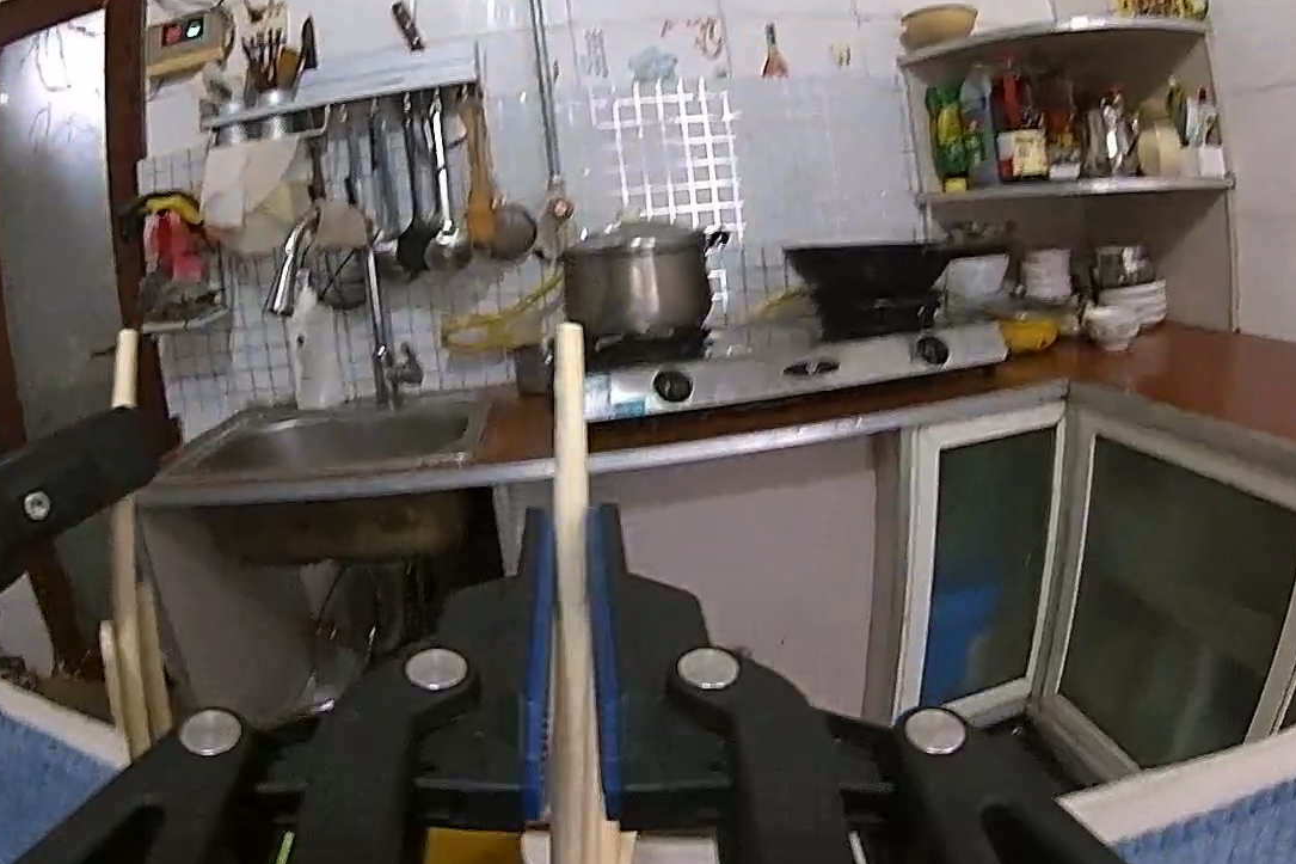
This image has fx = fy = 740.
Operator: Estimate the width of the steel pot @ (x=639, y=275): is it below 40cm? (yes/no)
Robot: Yes
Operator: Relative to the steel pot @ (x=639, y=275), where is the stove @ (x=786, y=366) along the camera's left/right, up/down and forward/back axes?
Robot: 20.7cm to the right, 13.7cm down and 9.3cm back
